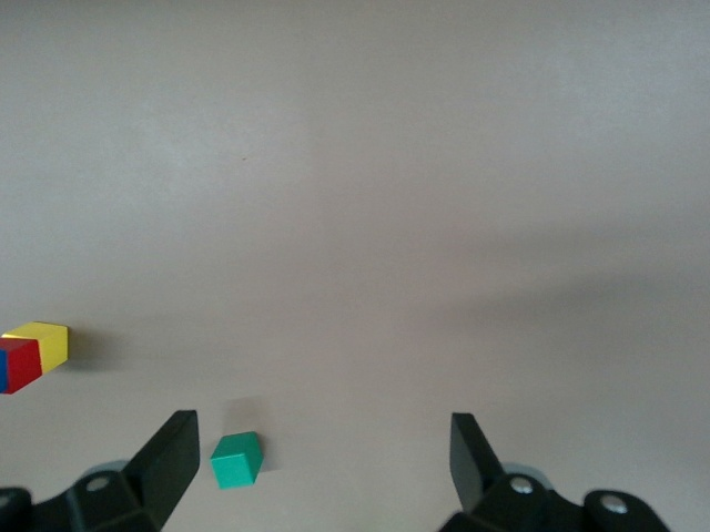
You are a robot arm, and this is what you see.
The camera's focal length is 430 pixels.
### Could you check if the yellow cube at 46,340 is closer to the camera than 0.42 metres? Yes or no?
No.

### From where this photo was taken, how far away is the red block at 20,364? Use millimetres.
499 millimetres.

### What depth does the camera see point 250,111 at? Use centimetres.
50.6 centimetres.

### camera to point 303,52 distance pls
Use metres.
0.490 metres.

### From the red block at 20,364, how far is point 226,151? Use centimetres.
34.8 centimetres.

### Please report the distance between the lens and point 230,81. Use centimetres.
50.0 centimetres.

